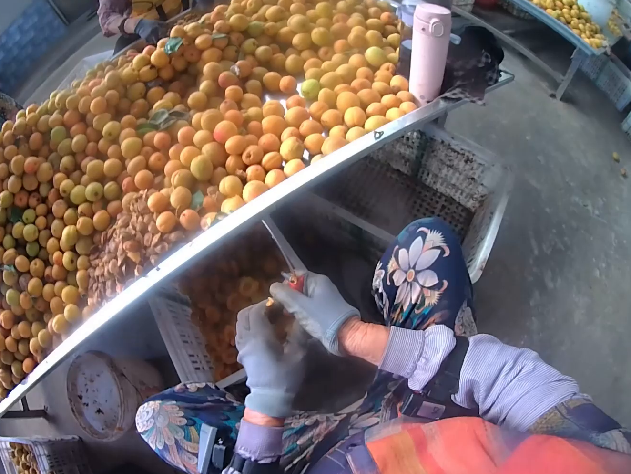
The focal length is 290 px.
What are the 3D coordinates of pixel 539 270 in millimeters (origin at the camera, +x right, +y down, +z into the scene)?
(757, 92, 767)

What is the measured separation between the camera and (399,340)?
0.297 m

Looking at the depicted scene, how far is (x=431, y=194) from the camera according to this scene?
0.890 meters

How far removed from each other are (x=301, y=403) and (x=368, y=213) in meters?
0.591

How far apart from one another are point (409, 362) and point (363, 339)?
0.191 feet

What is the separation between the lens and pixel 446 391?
26.5cm

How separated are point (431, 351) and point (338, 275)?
539 mm

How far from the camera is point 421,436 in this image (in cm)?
23.0

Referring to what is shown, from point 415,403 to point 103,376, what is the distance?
853mm

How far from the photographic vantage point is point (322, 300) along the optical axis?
0.333 meters

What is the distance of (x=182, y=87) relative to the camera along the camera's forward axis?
23.25 inches

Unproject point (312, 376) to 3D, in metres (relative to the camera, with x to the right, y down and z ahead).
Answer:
(-0.006, 0.391, 0.764)

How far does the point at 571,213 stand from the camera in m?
0.818

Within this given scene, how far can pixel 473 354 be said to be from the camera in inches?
10.17

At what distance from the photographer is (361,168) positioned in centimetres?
93.1

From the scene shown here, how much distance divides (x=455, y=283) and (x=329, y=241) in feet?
1.563

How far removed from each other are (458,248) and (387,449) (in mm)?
267

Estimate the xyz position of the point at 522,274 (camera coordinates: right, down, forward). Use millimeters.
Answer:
(683, 106, 783)
